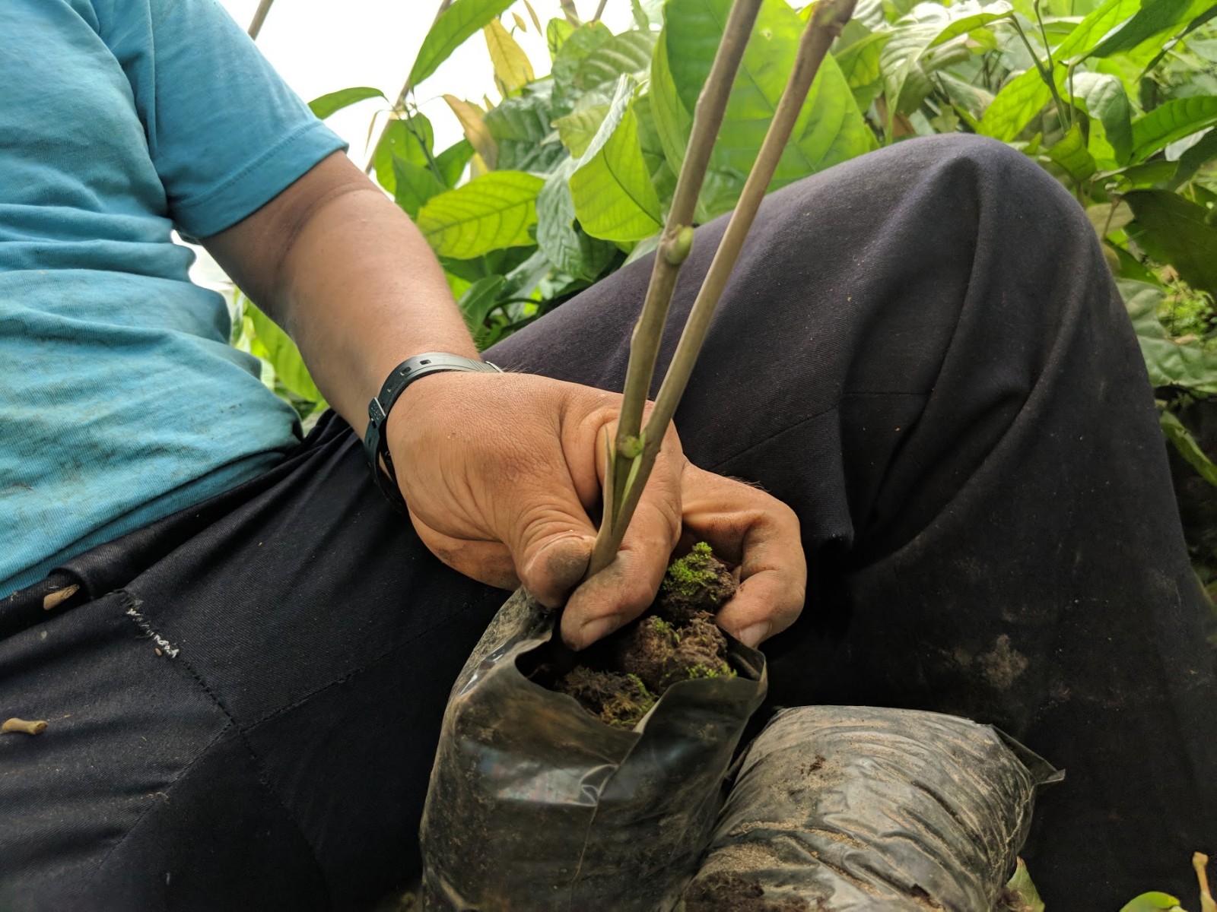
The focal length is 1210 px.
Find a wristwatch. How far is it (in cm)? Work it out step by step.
Position in the image: (391, 398)
Edges: (373, 477), (441, 352)
Apparent size = sqrt((441 - 373)^2 + (477 - 352)^2) = 142 px
Actual size: about 6.5 cm
Distance from the camera = focal length * actual size / apparent size = 1210 * 6.5 / 142 = 55.4 cm
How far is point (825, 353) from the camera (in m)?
0.529
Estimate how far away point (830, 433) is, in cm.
52.7
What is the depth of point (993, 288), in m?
0.518
